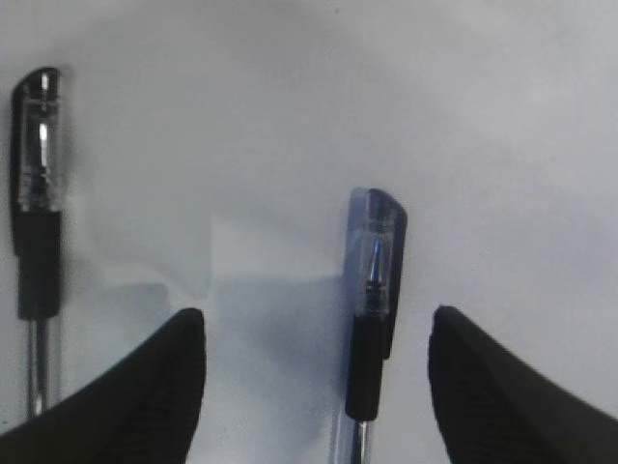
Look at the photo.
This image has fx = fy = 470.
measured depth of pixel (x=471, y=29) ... 138 mm
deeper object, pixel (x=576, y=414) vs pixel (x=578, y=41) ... pixel (x=578, y=41)
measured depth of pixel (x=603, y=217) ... 147 mm
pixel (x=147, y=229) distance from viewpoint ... 135 mm
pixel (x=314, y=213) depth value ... 139 mm
